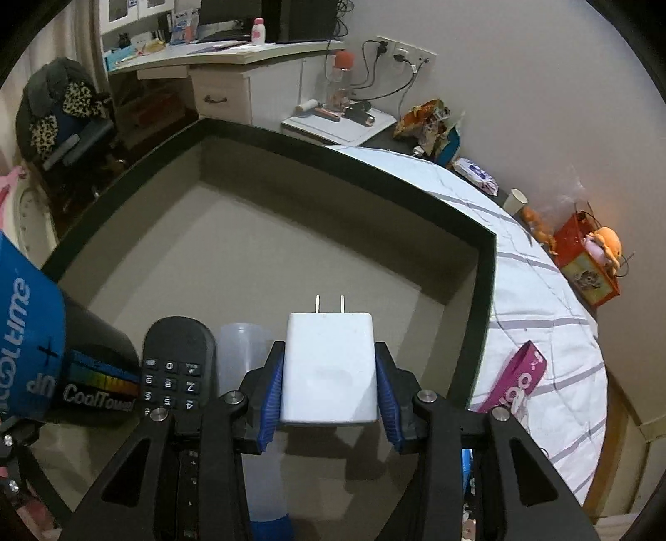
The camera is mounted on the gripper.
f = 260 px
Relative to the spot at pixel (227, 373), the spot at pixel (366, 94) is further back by 73 cm.
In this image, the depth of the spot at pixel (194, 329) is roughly 11 cm.
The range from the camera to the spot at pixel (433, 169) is 25 cm.
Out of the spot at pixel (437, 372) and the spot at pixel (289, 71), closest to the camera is the spot at pixel (437, 372).
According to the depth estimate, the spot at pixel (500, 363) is 15 cm from the camera.
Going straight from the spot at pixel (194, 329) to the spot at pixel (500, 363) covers 20 cm.
